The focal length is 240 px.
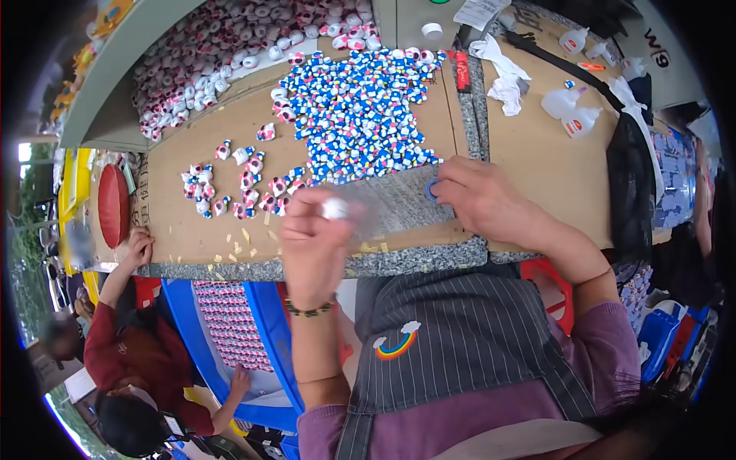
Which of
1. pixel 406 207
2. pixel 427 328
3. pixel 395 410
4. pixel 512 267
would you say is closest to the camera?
pixel 395 410

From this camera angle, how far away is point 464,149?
0.982ft

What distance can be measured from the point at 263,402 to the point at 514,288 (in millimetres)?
901

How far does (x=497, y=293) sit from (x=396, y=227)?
152 millimetres

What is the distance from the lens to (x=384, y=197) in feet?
0.976

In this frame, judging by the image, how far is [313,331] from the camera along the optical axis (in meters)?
0.279

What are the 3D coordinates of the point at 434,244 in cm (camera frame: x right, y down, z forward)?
(9.0, 1.9, 32.5)

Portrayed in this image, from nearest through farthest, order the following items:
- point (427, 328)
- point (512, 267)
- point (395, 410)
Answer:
1. point (395, 410)
2. point (427, 328)
3. point (512, 267)

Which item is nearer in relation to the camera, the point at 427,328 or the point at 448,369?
the point at 448,369

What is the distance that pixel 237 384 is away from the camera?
0.636 metres

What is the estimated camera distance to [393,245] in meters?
0.326

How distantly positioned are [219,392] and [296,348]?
0.762 meters

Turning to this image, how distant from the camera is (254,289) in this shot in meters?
0.519

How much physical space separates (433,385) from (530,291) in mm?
162

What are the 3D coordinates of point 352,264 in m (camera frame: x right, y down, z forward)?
(-0.026, 0.049, 0.344)

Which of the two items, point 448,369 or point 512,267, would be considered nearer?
point 448,369

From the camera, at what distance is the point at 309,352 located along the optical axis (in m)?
0.293

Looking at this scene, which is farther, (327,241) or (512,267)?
(512,267)

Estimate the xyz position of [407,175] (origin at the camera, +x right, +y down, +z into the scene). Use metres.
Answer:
(0.047, -0.069, 0.292)

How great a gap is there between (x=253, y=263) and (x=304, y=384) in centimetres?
22.0

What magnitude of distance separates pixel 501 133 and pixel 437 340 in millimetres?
294

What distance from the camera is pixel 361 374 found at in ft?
0.810

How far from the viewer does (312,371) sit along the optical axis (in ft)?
1.009
